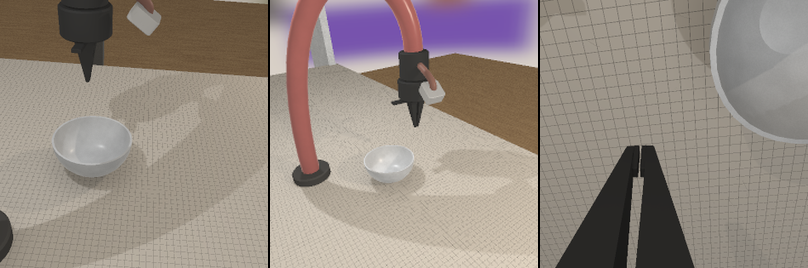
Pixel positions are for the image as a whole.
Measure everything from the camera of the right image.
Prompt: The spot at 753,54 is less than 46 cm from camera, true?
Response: Yes

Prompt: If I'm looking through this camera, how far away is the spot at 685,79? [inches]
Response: 8.5

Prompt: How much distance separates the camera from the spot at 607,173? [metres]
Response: 0.259

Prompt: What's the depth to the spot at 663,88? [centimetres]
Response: 21.9

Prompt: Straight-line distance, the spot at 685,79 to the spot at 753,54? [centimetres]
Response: 4.6

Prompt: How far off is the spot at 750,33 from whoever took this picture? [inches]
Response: 7.7

